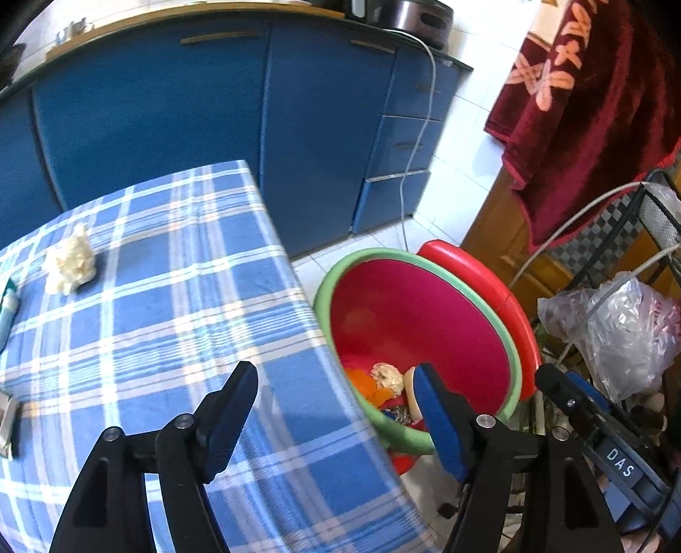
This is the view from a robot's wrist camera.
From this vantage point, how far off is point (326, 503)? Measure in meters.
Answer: 0.110 m
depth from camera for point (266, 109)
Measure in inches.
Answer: 19.9 in
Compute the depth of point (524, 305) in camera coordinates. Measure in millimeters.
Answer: 884 mm
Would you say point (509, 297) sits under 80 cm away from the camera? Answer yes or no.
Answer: yes
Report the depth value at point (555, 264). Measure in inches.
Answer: 29.2 in
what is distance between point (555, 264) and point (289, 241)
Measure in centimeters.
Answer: 92.7 cm
